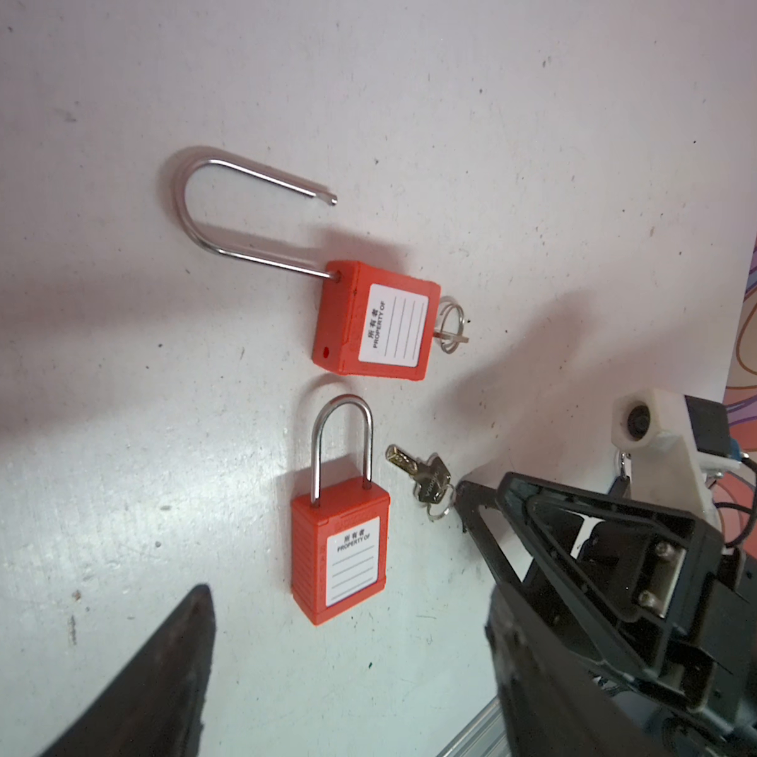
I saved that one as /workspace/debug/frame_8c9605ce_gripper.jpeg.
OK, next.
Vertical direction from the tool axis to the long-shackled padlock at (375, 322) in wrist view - up
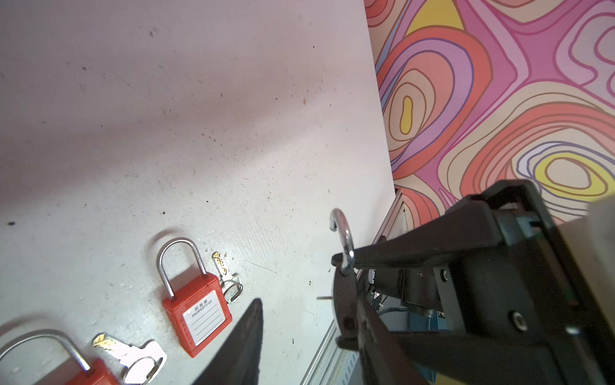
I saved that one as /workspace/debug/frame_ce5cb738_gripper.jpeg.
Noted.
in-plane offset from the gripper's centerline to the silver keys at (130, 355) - left: 127mm, down: 80mm
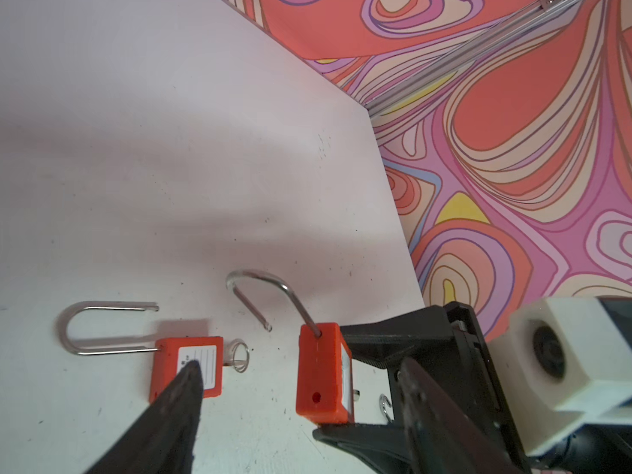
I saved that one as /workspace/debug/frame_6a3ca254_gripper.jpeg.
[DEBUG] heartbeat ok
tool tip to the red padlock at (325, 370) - 48mm
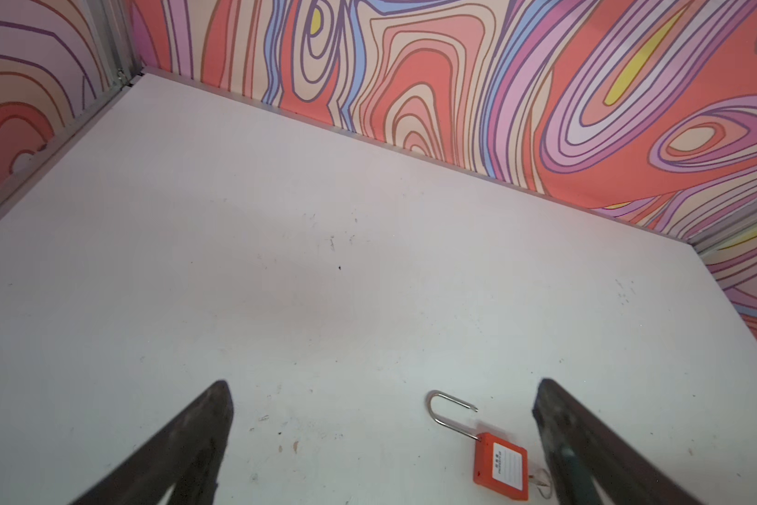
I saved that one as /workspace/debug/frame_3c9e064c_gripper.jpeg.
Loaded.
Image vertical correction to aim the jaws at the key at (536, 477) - down
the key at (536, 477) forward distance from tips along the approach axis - 108mm
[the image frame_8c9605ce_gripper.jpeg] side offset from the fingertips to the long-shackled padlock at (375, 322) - right: 11mm
